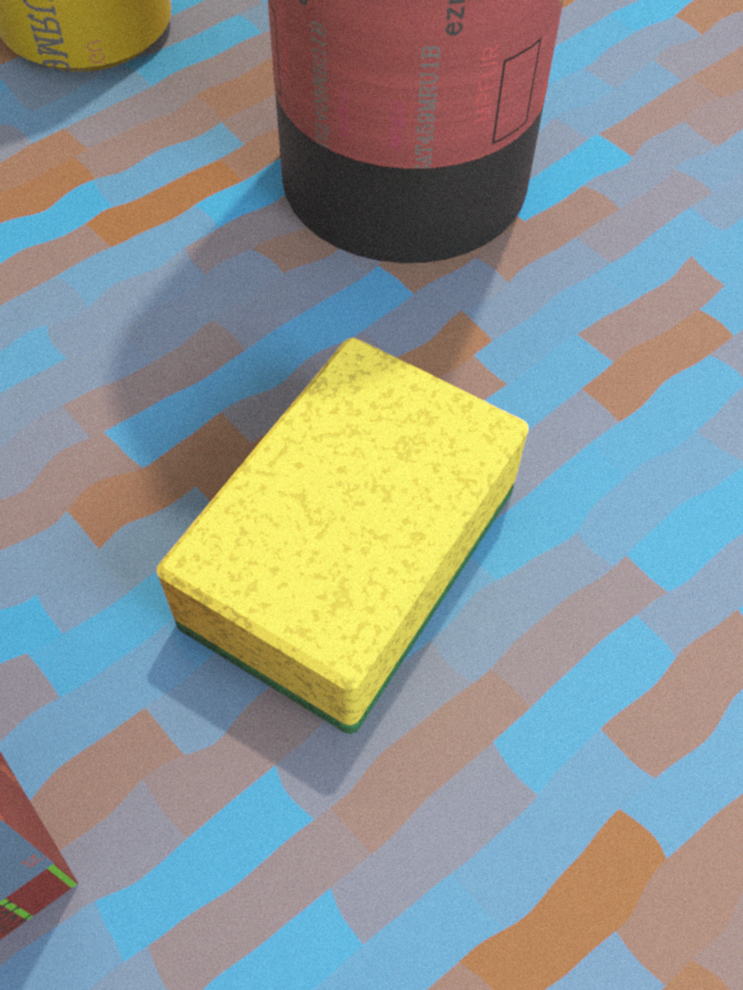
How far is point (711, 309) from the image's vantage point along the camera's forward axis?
0.329m

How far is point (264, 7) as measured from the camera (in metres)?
0.411

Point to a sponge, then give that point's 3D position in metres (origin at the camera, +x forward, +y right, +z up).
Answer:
[344,531], at (0.244, -0.006, -0.009)

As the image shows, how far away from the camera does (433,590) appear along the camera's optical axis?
0.252 metres

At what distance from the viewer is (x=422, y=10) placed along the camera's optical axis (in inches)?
10.23

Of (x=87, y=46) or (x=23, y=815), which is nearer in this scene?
(x=23, y=815)

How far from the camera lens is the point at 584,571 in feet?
0.912

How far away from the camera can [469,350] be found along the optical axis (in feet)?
1.045

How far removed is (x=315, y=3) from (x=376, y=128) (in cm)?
3.8

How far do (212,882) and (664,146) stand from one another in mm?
295

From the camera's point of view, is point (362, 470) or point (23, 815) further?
point (362, 470)

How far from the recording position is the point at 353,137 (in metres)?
0.298

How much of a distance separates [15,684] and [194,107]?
22.9 centimetres

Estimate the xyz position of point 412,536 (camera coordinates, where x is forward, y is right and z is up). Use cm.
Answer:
(24.4, 1.0, -1.0)

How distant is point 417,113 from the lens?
0.941ft

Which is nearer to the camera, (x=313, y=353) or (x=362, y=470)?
(x=362, y=470)

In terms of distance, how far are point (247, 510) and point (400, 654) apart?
0.172 feet

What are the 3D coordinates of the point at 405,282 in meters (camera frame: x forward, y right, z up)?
(0.333, 0.011, 0.070)
